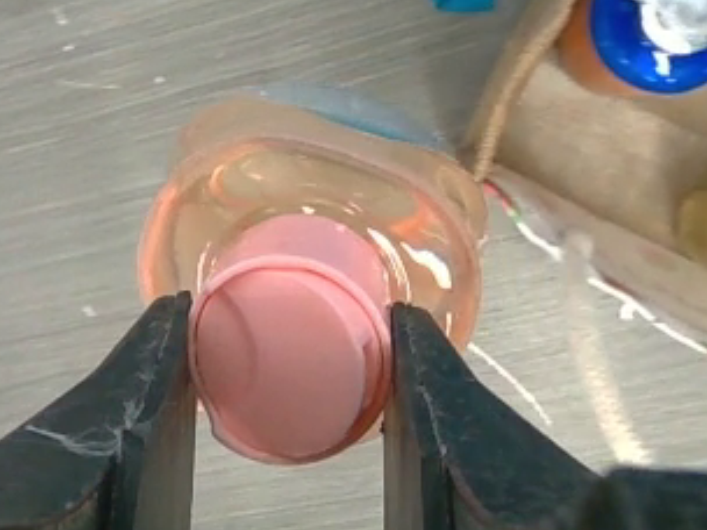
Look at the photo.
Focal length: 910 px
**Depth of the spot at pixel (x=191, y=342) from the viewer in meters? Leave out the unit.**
0.126

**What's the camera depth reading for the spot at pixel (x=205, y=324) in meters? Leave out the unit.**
0.128

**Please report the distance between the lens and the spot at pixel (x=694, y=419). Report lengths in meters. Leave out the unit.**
0.485

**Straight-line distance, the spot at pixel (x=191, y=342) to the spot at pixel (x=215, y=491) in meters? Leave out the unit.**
0.052

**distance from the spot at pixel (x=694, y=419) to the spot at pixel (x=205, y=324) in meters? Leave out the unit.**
0.414

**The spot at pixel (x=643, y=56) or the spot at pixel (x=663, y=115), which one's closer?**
spot at pixel (x=643, y=56)

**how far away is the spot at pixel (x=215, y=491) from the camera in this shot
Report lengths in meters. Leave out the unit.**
0.075

